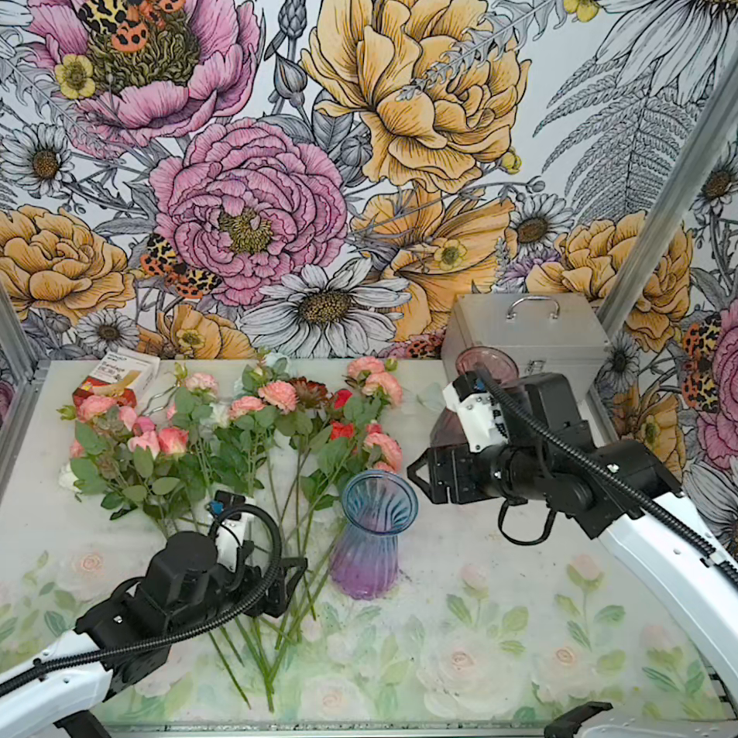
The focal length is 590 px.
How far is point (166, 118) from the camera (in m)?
0.898
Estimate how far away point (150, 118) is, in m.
0.899
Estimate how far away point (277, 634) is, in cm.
87.4
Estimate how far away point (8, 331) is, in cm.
118.5
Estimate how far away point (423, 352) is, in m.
1.269
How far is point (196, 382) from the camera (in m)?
1.117
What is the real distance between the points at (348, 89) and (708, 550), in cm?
75.5
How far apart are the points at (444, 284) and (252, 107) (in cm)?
48.3
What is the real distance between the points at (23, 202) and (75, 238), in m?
0.098
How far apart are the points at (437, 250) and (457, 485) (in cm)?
58.0
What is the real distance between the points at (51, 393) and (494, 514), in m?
0.880
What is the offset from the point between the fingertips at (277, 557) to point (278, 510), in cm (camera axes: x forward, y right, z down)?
19.6, -0.1, -3.2
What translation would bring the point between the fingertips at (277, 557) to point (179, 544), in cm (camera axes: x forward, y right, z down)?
-17.8, -10.2, -5.6
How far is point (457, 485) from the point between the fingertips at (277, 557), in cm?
27.7
